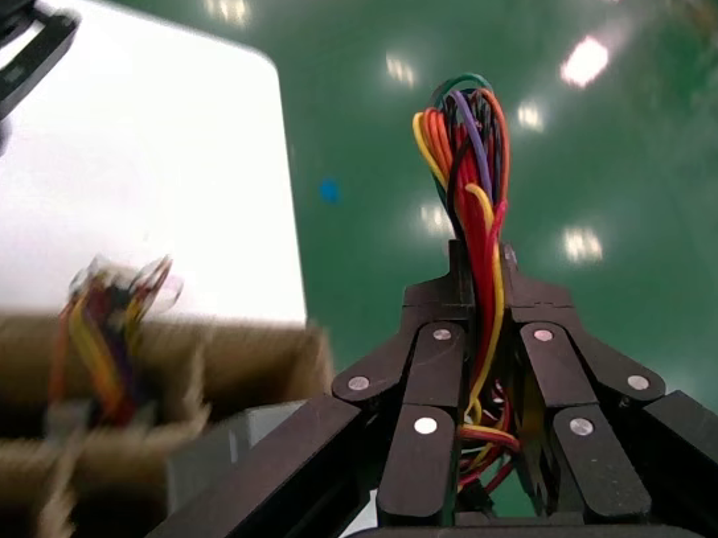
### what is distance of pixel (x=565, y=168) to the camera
approx. 107.1 in

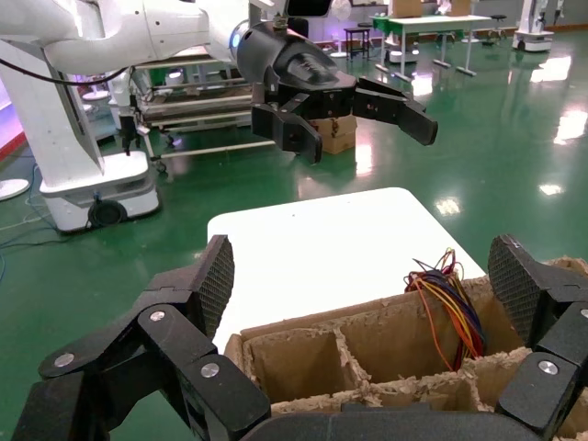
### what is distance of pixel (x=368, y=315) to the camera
approx. 16.1 in

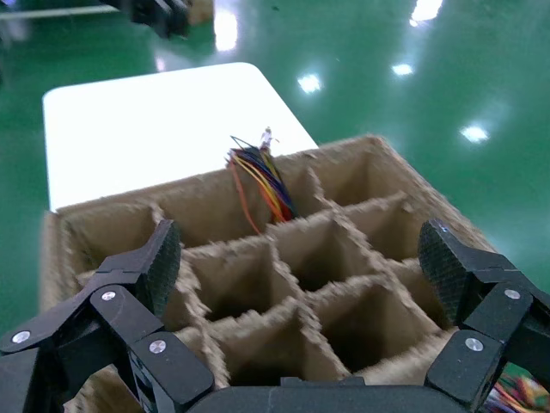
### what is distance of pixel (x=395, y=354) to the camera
approx. 15.3 in

